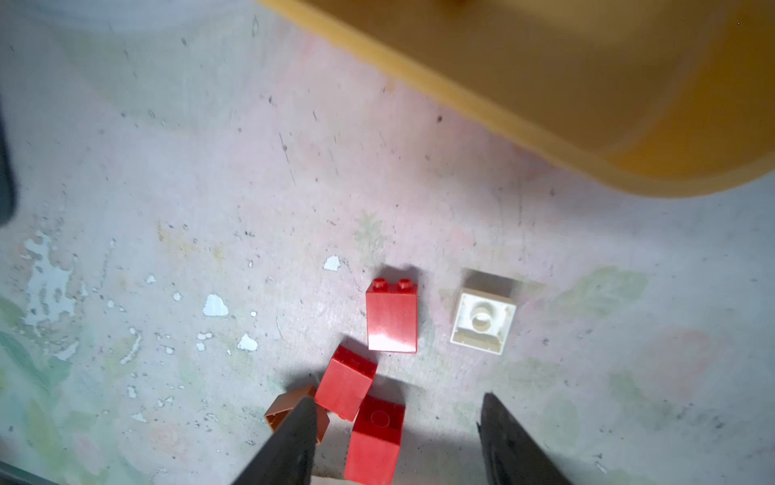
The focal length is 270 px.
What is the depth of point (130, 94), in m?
0.18
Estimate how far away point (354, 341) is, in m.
0.20
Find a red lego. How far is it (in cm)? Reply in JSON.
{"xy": [391, 300], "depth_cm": 16.9}
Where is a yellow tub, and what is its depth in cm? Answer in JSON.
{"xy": [633, 88], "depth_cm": 14.1}
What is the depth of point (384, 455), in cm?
17.7
